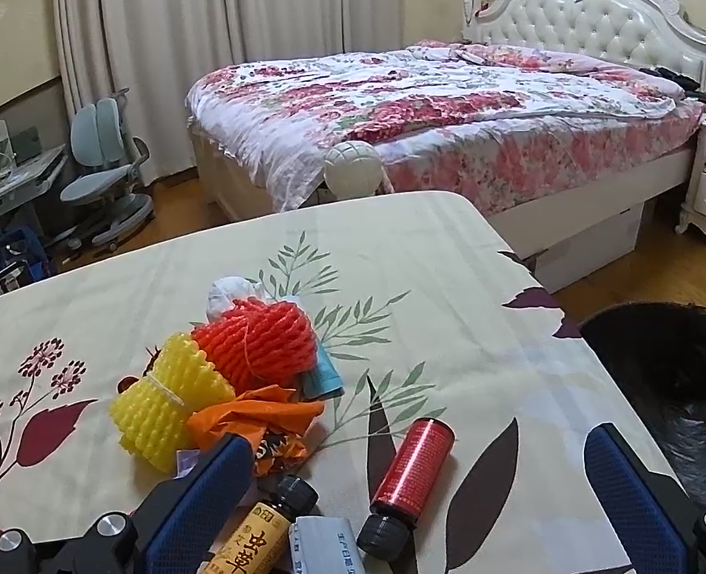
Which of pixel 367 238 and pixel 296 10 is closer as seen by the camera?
pixel 367 238

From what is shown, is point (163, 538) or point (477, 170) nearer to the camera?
point (163, 538)

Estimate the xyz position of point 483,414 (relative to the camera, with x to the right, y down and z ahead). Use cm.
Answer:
(7.2, 7.2, 22.3)

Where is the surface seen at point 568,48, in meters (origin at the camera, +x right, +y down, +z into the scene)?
(1.187, -1.424, 1.964)

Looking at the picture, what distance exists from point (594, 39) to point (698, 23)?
634 mm

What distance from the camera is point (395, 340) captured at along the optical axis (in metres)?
0.280

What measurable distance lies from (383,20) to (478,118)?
8.819ft

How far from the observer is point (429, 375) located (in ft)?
0.826

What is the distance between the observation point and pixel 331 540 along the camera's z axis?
14.8cm

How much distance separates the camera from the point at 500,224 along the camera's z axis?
0.928m

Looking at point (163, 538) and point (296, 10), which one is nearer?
point (163, 538)

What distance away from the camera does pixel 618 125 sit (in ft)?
3.236

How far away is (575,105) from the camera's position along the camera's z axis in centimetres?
95.9

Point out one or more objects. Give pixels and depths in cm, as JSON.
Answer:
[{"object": "red bottle", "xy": [411, 485], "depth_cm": 17.1}, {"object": "floral-cloth table", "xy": [481, 294], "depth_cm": 31.3}, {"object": "bin", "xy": [696, 405], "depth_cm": 35.4}, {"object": "yellow label", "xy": [256, 543], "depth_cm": 15.4}]

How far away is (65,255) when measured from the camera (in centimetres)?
213.0

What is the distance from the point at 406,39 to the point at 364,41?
39.4cm

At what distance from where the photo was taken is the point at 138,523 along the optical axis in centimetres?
7.0

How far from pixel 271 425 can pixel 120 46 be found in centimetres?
290.2
